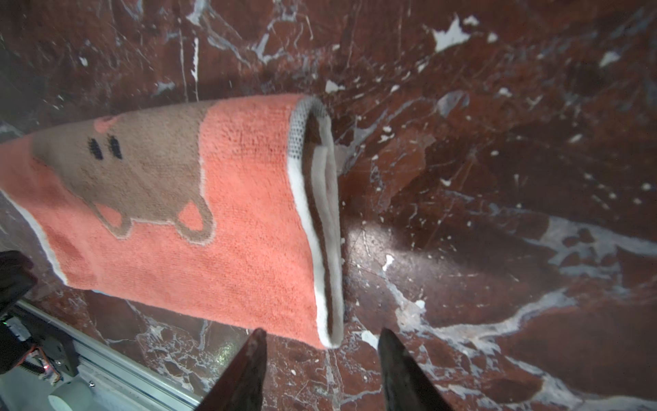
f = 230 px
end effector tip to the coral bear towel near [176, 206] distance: 11 centimeters
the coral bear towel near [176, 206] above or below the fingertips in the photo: above
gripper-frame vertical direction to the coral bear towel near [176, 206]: up
